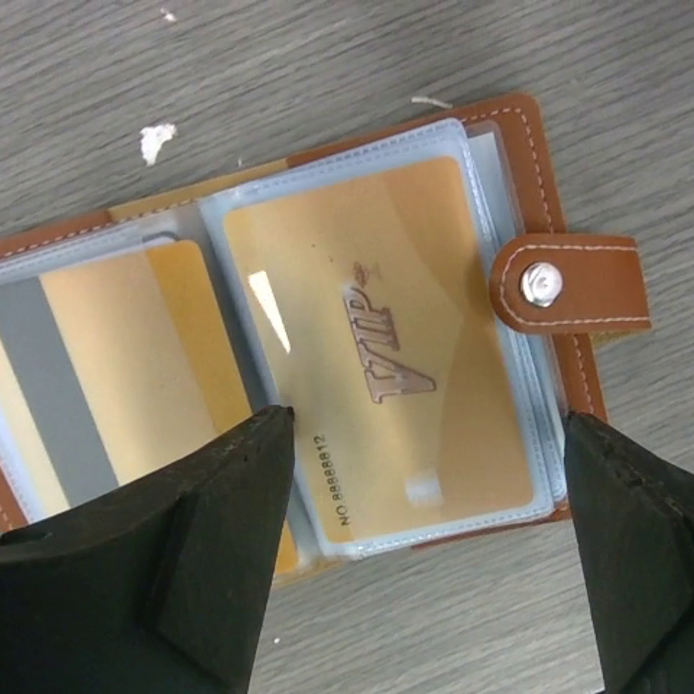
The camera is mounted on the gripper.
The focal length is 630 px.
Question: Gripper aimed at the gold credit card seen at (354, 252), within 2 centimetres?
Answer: no

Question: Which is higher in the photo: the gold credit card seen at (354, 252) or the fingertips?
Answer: the gold credit card seen at (354, 252)

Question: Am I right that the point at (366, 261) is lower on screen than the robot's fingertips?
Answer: no

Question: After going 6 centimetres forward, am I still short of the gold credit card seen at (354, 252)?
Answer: no

